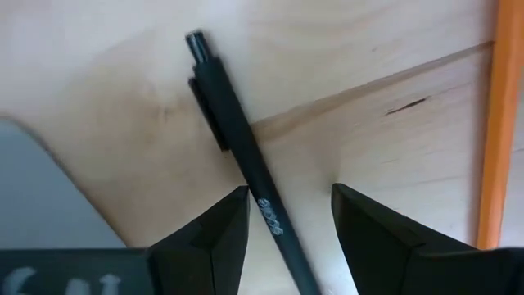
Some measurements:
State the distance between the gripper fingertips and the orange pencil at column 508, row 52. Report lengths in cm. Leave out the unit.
8.8

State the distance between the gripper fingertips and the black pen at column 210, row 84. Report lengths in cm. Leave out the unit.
5.4

